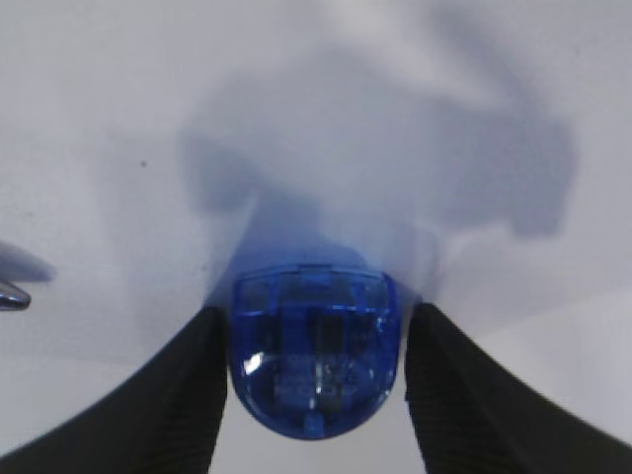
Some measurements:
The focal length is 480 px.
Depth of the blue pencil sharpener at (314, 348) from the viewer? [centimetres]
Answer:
10.1 centimetres
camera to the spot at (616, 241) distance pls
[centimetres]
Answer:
11.3 centimetres
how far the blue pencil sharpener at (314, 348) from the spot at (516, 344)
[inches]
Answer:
2.3 inches
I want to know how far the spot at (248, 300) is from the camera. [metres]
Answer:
0.101 metres
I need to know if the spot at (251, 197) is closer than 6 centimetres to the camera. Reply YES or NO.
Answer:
NO
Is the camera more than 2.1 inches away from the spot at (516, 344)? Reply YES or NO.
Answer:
YES
